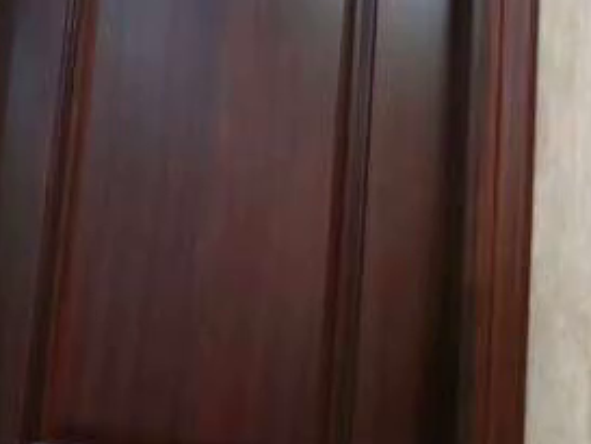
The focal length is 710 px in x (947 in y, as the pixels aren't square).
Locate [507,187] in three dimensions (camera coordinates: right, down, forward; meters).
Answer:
(0.248, -0.029, 0.878)

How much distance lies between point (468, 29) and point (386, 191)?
18.8cm

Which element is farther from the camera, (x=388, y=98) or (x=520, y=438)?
(x=388, y=98)

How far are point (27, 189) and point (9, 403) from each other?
8.76 inches

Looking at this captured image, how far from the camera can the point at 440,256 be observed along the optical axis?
0.96 m

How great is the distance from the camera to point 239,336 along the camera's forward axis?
0.93 m

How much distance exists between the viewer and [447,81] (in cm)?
100.8

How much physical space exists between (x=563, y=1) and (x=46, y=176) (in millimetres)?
690

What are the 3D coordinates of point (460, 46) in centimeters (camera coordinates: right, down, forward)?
(21.6, -17.4, 100.0)

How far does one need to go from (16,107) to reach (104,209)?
17.0 centimetres

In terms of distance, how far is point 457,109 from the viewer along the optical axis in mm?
975

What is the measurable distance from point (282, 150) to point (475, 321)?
1.011 ft

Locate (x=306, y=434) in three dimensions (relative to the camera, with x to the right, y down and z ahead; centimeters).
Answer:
(1.2, 20.9, 91.6)

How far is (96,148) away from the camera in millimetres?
961

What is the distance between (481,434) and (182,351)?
0.38m

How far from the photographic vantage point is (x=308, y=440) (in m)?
0.92

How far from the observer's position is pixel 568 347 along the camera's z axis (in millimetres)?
861

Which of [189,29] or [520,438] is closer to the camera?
[520,438]

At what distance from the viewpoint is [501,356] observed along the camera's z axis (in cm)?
83.8

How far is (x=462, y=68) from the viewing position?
0.98 metres
